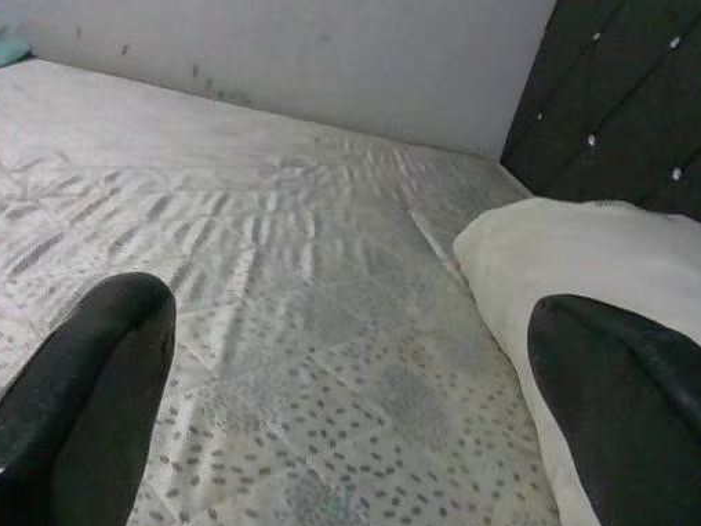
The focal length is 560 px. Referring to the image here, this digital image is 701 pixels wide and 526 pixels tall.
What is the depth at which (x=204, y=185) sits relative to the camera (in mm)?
832

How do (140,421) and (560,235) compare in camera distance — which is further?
(560,235)

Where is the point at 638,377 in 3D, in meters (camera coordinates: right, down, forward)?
(0.037, 0.015, 0.075)

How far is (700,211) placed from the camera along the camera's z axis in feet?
2.622

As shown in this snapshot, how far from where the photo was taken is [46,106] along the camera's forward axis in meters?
1.009

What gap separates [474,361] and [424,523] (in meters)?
0.244

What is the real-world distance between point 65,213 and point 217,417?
37.4 centimetres

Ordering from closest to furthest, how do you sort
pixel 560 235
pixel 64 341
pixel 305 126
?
1. pixel 64 341
2. pixel 560 235
3. pixel 305 126

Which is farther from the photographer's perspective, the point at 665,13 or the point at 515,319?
the point at 665,13

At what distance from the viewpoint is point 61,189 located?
27.34 inches

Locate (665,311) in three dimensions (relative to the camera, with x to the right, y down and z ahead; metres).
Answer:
(0.231, 0.036, 0.425)

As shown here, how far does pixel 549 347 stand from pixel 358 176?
1011 mm

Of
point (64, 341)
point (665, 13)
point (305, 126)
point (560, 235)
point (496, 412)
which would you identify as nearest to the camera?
point (64, 341)

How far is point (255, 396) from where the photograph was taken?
1.422 feet

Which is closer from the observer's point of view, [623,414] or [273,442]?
[623,414]

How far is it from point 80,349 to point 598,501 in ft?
0.247

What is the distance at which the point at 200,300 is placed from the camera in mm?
544

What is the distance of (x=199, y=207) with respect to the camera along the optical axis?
750 mm

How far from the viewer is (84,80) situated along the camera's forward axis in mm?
1265

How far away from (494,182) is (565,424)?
49.30 inches

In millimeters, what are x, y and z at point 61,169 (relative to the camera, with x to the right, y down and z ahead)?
(-399, -129, 756)

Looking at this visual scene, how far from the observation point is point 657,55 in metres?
0.947

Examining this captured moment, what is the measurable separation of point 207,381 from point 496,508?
9.18 inches
